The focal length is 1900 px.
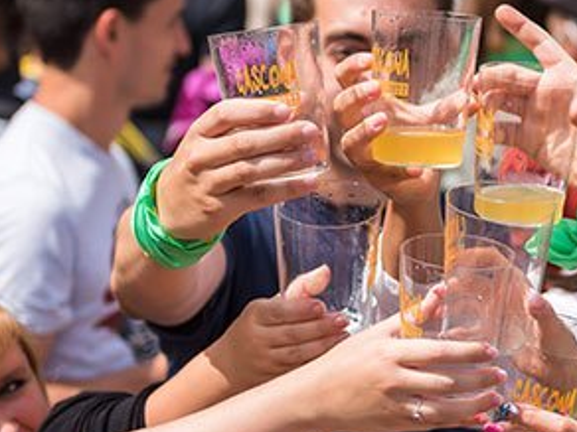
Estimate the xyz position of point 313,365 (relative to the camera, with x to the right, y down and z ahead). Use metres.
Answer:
(0.03, 0.18, 2.23)

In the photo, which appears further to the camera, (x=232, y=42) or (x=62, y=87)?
(x=62, y=87)

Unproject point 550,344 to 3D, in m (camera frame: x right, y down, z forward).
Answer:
(0.32, 0.16, 2.34)

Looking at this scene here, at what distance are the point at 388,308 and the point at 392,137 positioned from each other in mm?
251

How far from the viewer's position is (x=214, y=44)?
2.52 meters

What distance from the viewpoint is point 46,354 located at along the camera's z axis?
4230 mm

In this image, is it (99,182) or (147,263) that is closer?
(147,263)

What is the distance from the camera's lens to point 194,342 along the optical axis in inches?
116

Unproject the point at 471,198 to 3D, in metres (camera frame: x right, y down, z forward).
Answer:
(0.23, -0.02, 2.34)

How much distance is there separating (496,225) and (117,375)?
2.21m

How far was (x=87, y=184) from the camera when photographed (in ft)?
13.9

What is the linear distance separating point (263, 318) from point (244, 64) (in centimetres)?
34

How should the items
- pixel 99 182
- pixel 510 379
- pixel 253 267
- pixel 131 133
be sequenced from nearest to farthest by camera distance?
pixel 510 379, pixel 253 267, pixel 99 182, pixel 131 133

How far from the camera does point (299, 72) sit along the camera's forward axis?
248cm

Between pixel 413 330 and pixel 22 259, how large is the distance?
2025 millimetres

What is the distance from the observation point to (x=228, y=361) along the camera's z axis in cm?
262

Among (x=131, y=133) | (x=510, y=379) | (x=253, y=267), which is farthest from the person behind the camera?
(x=131, y=133)

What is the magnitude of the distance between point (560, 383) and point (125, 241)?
708mm

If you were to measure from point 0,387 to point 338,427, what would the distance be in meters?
1.28

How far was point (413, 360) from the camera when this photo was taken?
2137mm

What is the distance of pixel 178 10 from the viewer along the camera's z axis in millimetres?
4380

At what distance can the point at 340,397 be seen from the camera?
218 cm

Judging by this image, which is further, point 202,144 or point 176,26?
point 176,26
